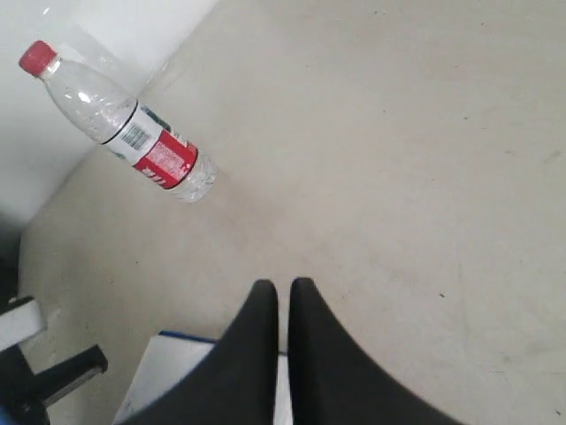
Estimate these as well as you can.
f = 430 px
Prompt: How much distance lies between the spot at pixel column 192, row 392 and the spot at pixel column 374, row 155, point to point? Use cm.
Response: ~33.3 cm

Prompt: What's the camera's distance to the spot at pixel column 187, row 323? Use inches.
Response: ~16.5 in

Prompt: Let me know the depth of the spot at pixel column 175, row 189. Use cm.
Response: ~51.4 cm

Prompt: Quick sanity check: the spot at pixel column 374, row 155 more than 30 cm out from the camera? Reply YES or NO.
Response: YES

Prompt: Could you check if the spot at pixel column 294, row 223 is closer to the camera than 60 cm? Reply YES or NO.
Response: YES

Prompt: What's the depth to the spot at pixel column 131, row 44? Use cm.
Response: ~86.9 cm

